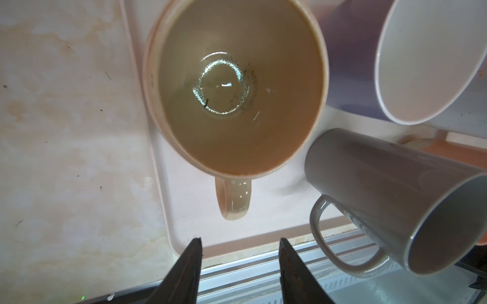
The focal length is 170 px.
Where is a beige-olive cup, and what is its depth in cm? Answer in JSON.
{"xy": [236, 72], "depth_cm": 14.4}
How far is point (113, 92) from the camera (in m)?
0.14
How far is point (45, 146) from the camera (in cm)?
14.3
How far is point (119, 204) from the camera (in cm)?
17.4
